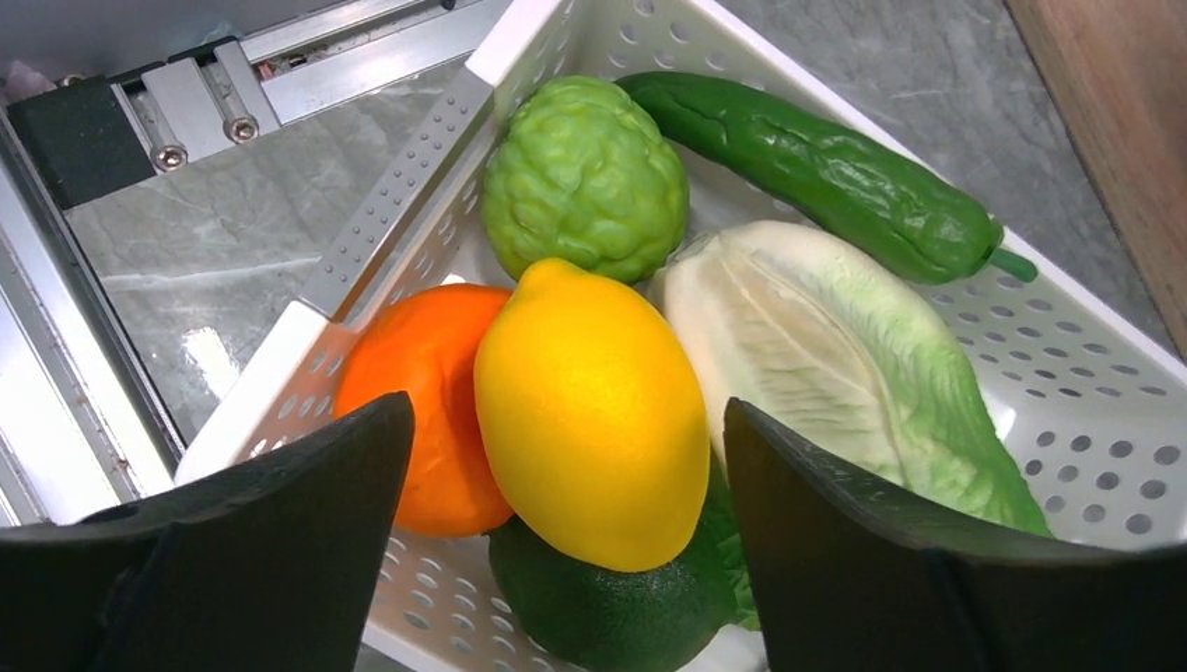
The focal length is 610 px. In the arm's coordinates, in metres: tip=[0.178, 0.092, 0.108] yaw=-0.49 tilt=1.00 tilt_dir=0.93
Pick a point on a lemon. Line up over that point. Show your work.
Lemon: pixel (587, 391)
Going straight down, the gripper lands at: (567, 410)
Gap right in the picture ≈ 0.004 m
Gap up in the picture ≈ 0.005 m
Picture right, in the arm's axes = (cos(yaw), sin(yaw)) = (cos(-0.49), sin(-0.49)) = (0.882, -0.471)
Picture up, in the arm's axes = (-sin(yaw), cos(yaw)) = (0.471, 0.882)
Move = gap right × picture right + gap up × picture up = 0.004 × (0.882, -0.471) + 0.005 × (0.471, 0.882) = (0.006, 0.003) m
Goal = tip + move = (0.178, 0.092) + (0.006, 0.003) = (0.184, 0.095) m
Distance to move = √(0.006² + 0.003²) = 0.007 m
Already lined up (within 0.02 m)? 0.007 < 0.02, so yes
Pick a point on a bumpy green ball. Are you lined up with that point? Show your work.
Bumpy green ball: pixel (587, 181)
Going straight down, the gripper lands at: (567, 410)
Gap right in the picture ≈ 0.009 m
Gap up in the picture ≈ 0.068 m
Picture right, in the arm's axes = (cos(yaw), sin(yaw)) = (cos(-0.49), sin(-0.49)) = (0.882, -0.471)
Picture up, in the arm's axes = (-sin(yaw), cos(yaw)) = (0.471, 0.882)
Move = gap right × picture right + gap up × picture up = 0.009 × (0.882, -0.471) + 0.068 × (0.471, 0.882) = (0.040, 0.056) m
Goal = tip + move = (0.178, 0.092) + (0.040, 0.056) = (0.218, 0.148) m
Distance to move = √(0.040² + 0.056²) = 0.069 m
Lined up (within 0.02 m)? 0.069 ≥ 0.02, so no
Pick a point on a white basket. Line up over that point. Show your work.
White basket: pixel (1081, 384)
Going straight down, the gripper lands at: (567, 410)
Gap right in the picture ≈ 0.224 m
Gap up in the picture ≈ 0.011 m
Picture right, in the arm's axes = (cos(yaw), sin(yaw)) = (cos(-0.49), sin(-0.49)) = (0.882, -0.471)
Picture up, in the arm's axes = (-sin(yaw), cos(yaw)) = (0.471, 0.882)
Move = gap right × picture right + gap up × picture up = 0.224 × (0.882, -0.471) + 0.011 × (0.471, 0.882) = (0.203, -0.096) m
Goal = tip + move = (0.178, 0.092) + (0.203, -0.096) = (0.381, -0.004) m
Distance to move = √(0.203² + (-0.096)²) = 0.225 m
Already lined up (within 0.02 m)? 0.225 ≥ 0.02, so no
